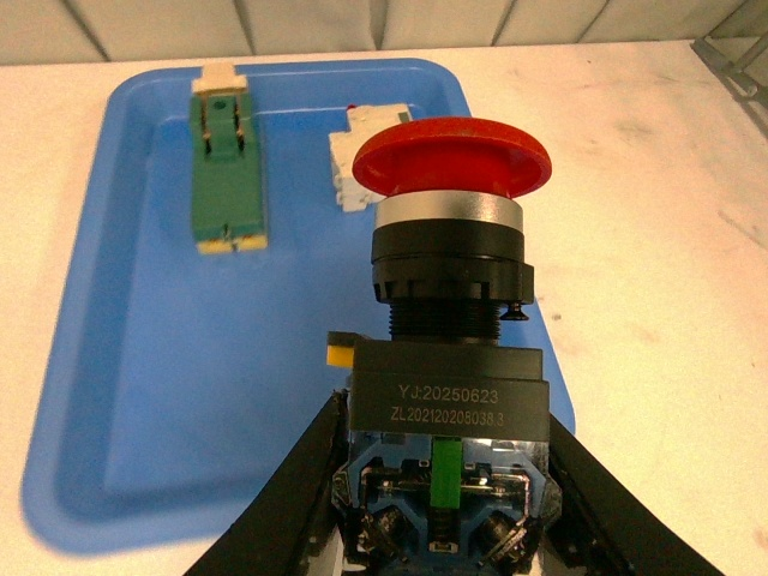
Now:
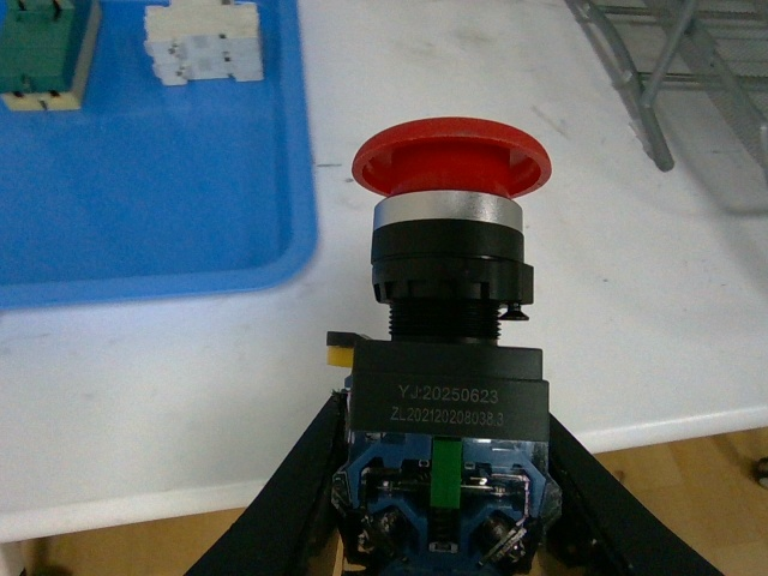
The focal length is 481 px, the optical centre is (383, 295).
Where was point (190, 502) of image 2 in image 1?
out of view
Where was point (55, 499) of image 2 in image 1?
out of view
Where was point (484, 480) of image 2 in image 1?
moved
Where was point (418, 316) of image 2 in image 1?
moved
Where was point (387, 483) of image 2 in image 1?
moved
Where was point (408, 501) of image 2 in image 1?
moved
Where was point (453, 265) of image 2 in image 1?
moved
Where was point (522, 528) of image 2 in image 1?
on the gripper
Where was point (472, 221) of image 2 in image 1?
moved
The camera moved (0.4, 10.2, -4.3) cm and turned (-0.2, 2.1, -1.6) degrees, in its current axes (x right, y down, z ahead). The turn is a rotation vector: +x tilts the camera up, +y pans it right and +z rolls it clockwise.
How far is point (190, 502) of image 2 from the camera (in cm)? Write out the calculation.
In image 1: out of view, so can't triangulate
Depth ≈ 22.1 cm
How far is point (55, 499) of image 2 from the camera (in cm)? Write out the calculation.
In image 1: out of view, so can't triangulate
Depth ≈ 21.6 cm
